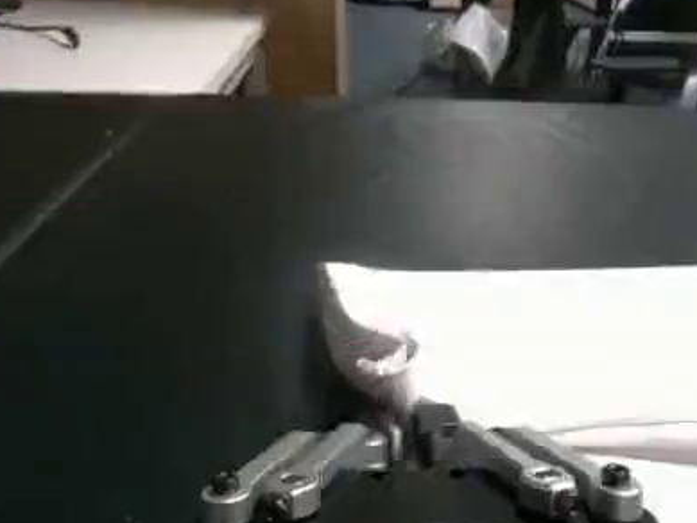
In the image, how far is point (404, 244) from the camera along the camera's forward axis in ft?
1.151

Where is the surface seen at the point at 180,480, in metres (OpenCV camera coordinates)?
(-0.060, 0.079, 0.213)

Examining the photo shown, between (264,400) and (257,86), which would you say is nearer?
(264,400)

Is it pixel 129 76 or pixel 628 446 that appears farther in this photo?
pixel 129 76

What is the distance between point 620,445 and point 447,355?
3.08 inches

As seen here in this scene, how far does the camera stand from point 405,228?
0.368m

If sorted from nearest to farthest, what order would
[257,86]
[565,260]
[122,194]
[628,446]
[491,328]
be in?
[628,446] → [491,328] → [565,260] → [122,194] → [257,86]

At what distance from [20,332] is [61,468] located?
94 millimetres

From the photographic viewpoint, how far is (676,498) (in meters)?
0.195

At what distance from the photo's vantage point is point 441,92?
358.5 cm

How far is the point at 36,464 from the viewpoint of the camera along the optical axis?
221 millimetres

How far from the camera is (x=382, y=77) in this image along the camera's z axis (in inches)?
149.96

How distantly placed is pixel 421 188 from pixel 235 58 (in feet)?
1.635

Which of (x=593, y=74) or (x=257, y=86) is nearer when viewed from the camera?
(x=257, y=86)

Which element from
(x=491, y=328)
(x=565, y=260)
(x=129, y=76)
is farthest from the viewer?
(x=129, y=76)

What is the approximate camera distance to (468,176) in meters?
0.432

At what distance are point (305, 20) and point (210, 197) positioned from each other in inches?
30.48

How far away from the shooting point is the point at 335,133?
0.509 metres

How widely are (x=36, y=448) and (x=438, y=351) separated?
165mm

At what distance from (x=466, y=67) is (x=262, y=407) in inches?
155.47

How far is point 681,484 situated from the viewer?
7.86 inches

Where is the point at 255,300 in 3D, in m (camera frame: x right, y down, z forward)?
(-0.047, 0.020, 0.306)

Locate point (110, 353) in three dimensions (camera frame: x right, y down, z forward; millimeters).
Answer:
(-108, 42, 273)
